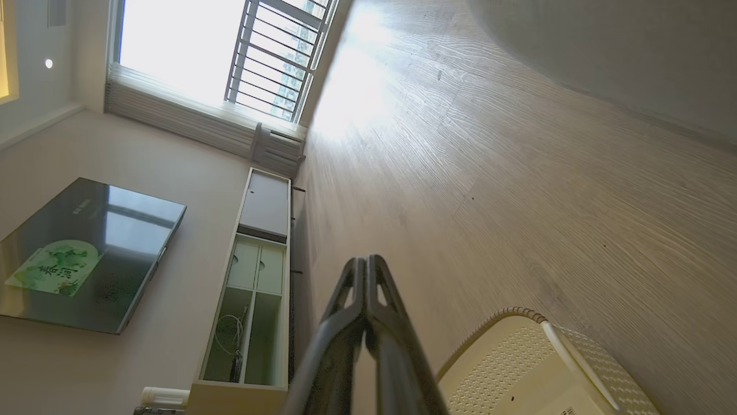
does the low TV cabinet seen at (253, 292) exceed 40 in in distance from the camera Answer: yep
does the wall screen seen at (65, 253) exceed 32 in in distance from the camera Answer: yep
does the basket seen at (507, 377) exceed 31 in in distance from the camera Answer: nope
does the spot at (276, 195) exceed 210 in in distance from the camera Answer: nope
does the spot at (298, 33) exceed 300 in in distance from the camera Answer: nope
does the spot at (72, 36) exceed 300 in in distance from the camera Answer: nope
